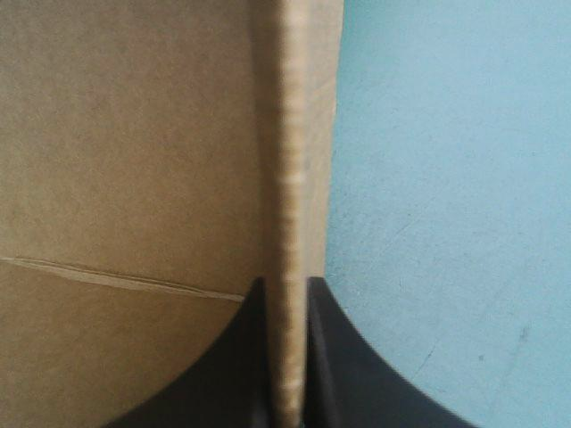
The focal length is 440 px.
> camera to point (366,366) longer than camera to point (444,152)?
No.
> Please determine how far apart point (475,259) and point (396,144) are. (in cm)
10.9
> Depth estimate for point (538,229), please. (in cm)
34.7
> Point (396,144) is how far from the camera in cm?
36.8
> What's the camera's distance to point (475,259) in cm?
34.3
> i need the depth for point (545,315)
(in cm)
33.1
